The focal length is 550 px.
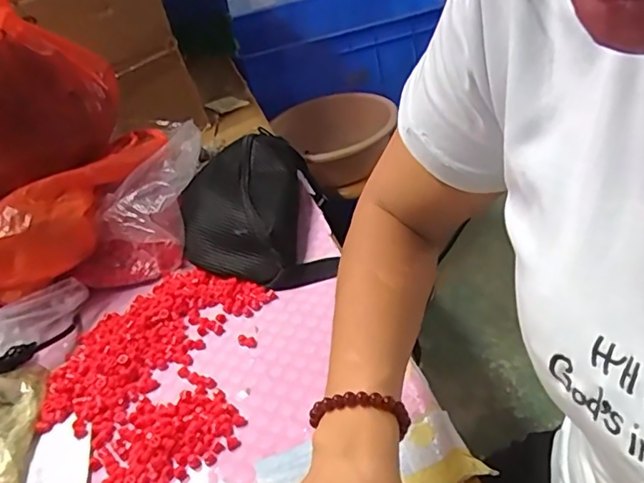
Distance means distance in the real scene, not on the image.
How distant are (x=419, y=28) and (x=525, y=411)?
1079 mm

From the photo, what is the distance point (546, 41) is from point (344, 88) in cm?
144.3

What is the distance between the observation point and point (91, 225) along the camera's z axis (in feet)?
2.12

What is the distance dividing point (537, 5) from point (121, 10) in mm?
875

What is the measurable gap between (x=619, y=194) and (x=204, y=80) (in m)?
1.34

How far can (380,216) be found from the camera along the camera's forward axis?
0.40 meters

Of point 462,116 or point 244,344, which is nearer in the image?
point 462,116

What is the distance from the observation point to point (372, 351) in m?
0.34

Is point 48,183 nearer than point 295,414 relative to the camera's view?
No

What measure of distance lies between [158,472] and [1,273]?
0.29m

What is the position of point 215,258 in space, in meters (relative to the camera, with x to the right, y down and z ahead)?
(-0.120, 0.019, 0.634)

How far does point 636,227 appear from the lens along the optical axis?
0.18m

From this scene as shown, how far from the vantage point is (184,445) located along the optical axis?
0.46 meters

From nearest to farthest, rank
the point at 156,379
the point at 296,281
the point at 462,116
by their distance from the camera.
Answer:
the point at 462,116 → the point at 156,379 → the point at 296,281

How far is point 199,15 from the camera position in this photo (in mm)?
1407

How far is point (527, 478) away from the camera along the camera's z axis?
44.4 centimetres

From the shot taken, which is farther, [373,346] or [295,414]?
[295,414]

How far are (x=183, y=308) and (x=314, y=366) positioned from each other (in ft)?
0.59

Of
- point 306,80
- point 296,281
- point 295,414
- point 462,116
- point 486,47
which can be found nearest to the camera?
point 486,47

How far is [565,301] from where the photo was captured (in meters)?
0.21

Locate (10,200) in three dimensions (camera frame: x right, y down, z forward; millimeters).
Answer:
(-324, -43, 596)

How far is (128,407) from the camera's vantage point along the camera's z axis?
0.52m

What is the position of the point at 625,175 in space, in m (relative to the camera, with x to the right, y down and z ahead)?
(0.105, -0.023, 0.184)
